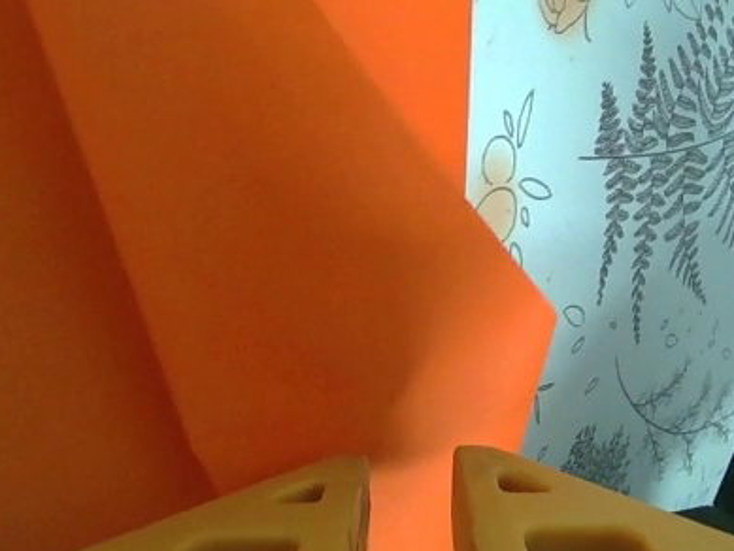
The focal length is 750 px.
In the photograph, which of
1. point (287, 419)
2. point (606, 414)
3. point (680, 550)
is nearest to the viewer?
point (680, 550)

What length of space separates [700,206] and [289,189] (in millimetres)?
156

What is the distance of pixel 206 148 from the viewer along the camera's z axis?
71 millimetres

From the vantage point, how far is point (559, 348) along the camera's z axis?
0.516ft

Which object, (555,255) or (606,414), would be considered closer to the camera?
(555,255)

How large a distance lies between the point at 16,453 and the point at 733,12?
187 mm

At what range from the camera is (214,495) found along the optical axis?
0.307 ft

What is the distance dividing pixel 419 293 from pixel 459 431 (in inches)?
1.13

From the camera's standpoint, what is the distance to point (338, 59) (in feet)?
0.229

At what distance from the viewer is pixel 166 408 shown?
8.7 centimetres

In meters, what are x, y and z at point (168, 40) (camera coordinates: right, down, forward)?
(-0.018, -0.021, 0.066)

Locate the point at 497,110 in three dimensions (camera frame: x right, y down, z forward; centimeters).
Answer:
(2.2, -2.8, 12.2)

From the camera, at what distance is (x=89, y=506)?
3.33 inches

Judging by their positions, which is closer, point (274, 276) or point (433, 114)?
point (274, 276)

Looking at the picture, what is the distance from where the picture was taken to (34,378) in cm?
7.7

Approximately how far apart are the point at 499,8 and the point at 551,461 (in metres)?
0.101

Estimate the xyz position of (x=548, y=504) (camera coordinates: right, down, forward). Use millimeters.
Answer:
(18, 23, 76)

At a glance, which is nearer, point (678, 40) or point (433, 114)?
point (433, 114)

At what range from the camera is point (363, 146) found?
2.95 inches

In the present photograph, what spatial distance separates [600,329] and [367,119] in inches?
4.47

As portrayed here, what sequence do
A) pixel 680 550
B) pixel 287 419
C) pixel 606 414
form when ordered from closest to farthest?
pixel 680 550, pixel 287 419, pixel 606 414

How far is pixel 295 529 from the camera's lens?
0.242ft
